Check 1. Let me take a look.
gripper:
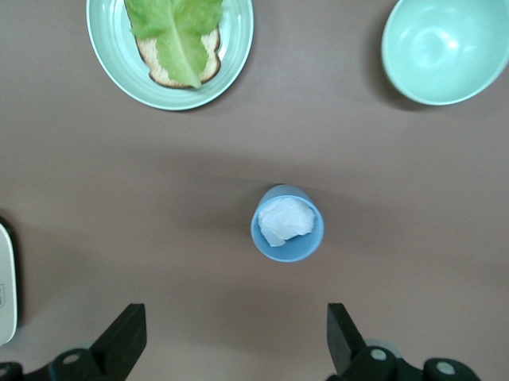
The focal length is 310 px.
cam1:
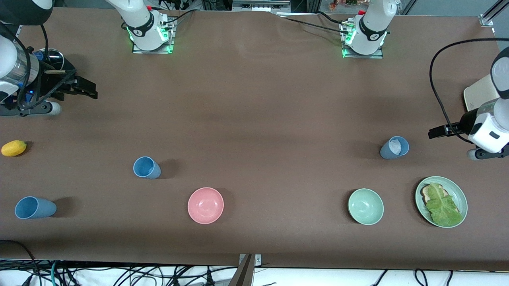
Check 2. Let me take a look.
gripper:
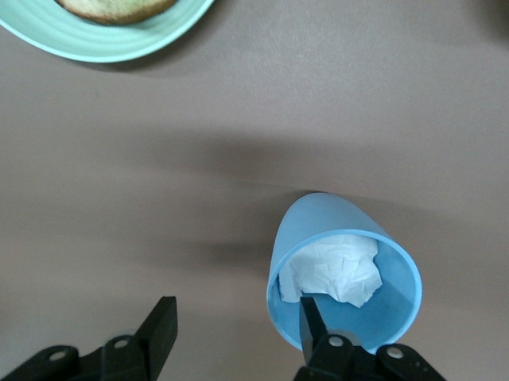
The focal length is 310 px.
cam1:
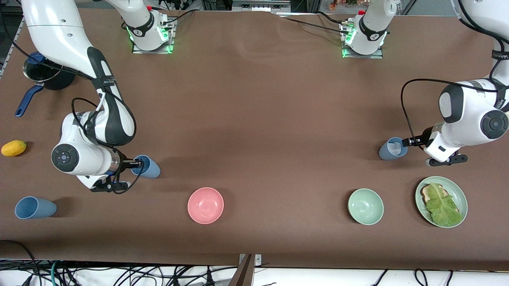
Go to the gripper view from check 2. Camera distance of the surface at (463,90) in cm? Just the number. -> 21.9
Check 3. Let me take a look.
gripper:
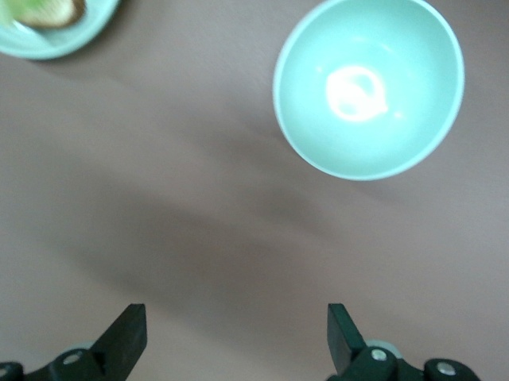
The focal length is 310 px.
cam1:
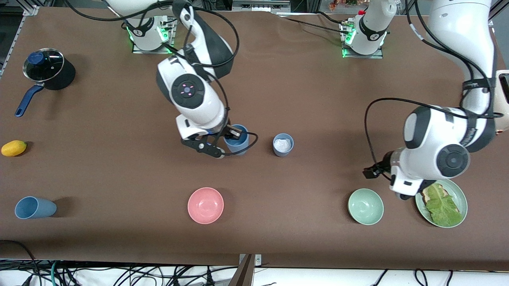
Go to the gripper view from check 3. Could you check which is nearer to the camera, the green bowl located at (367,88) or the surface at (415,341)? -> green bowl located at (367,88)
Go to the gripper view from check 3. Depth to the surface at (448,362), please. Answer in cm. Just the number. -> 9.6
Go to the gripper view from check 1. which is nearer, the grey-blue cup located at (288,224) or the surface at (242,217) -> grey-blue cup located at (288,224)
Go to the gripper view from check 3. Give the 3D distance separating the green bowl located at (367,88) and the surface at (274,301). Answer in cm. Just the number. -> 24.3
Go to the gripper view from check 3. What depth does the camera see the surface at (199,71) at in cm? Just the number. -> 28.5
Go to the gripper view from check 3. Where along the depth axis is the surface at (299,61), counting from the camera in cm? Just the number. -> 24.4
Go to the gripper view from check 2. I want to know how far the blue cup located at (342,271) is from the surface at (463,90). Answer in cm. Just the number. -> 15.8
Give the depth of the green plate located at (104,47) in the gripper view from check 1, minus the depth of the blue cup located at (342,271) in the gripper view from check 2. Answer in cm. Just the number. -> 18.8
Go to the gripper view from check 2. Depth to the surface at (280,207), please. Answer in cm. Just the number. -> 25.2
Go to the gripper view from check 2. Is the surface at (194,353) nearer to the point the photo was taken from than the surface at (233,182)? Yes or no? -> no
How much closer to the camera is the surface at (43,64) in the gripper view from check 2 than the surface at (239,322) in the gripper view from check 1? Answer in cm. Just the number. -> 26.4
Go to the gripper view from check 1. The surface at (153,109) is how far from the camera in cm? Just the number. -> 41.1
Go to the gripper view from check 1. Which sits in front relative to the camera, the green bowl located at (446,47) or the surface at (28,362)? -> green bowl located at (446,47)
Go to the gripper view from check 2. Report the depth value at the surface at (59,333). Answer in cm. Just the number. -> 30.4
